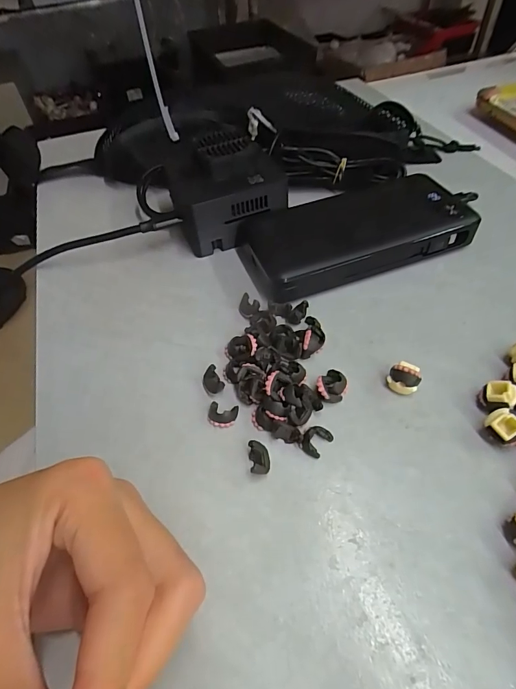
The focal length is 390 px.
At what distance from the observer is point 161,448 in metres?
0.203

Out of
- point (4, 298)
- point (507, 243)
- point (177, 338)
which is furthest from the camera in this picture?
point (4, 298)

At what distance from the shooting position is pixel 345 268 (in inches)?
10.02

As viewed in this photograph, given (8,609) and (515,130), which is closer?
(8,609)

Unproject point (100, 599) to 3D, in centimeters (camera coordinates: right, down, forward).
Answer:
(-4.2, 6.8, 10.5)

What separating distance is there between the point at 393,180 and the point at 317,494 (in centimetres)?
24.2

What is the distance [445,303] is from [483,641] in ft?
0.597

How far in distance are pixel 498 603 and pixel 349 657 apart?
0.207 ft

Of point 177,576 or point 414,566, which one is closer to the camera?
point 177,576

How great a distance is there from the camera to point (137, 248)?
0.307 meters

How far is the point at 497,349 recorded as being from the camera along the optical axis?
9.09 inches

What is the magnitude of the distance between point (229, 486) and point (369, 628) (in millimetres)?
80

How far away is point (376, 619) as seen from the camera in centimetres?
15.3

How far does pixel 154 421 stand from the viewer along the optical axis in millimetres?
214

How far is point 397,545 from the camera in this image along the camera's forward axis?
6.69 inches

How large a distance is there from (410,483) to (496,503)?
0.038 meters

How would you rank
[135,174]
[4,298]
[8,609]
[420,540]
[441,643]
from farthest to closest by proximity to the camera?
[4,298] > [135,174] > [420,540] > [441,643] > [8,609]

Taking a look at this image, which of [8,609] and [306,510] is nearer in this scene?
[8,609]

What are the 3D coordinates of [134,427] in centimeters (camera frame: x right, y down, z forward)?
(-6.7, 4.5, 21.1)

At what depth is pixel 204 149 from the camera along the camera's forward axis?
284 mm

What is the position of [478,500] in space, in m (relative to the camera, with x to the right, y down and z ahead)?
(0.100, 0.071, 0.179)

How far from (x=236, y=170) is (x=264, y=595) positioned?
25.9cm

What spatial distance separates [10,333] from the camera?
54.66 inches
